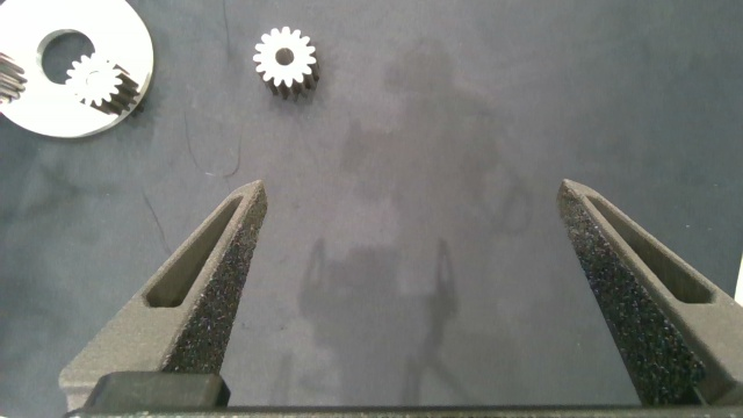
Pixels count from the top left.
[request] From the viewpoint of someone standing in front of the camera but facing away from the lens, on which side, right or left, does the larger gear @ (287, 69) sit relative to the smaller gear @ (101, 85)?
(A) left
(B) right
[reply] B
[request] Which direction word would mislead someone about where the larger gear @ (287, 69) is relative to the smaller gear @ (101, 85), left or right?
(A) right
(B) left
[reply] B
